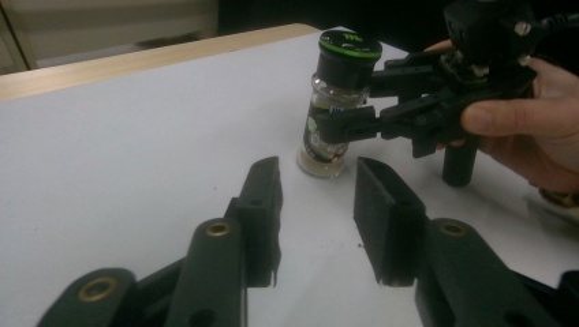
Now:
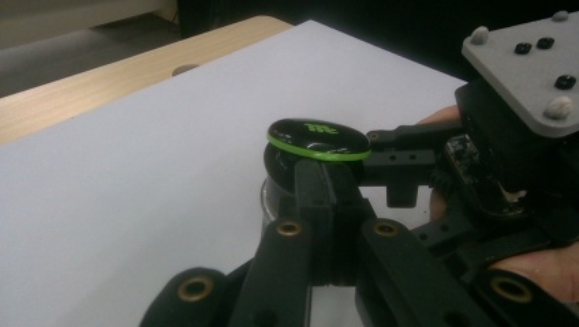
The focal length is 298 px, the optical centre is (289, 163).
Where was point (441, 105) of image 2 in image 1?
hidden
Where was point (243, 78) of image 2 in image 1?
[283, 58]
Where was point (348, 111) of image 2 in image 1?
hidden
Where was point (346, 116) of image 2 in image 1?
hidden
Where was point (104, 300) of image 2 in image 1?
[186, 167]
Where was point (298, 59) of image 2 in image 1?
hidden
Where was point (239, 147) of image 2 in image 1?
[280, 98]
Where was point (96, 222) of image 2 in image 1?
[177, 127]
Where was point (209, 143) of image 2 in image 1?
[257, 93]
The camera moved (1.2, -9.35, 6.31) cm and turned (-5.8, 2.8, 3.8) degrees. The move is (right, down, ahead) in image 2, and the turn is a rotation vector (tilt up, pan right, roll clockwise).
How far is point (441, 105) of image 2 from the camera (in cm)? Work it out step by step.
Same point in image 1: hidden, so can't triangulate
Depth by eye ≈ 36.9 cm
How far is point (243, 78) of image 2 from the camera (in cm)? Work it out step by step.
Same point in image 1: (283, 58)
Lens distortion: small
Corrected for the turn = (283, 58) rotated by (5.8, -2.8, -3.8) degrees = (260, 24)
Shift in y = 24 - 78 = -54 px
Pixels from centre = 24 - 163 = -139 px
Depth = (focal length × move down - pixels from centre × move ahead) / shift = (298 × (-9.35) - (-139) × 6.31) / (-54) = (-2786.3 - (-877.09)) / (-54) = -1909.21 / (-54) = 35.4 cm
